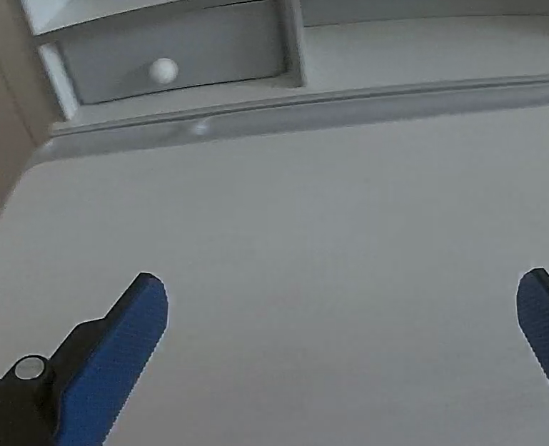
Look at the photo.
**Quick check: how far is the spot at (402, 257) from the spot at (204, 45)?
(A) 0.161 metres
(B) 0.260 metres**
B

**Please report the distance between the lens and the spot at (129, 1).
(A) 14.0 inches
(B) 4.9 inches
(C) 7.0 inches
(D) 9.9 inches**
A

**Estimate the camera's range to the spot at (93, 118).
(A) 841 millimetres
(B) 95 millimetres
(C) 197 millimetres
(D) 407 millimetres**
D

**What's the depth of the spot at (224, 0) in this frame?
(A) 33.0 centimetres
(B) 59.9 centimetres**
A

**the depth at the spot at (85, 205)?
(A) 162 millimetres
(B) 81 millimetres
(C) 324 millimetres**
C

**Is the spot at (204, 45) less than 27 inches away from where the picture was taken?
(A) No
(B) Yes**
B

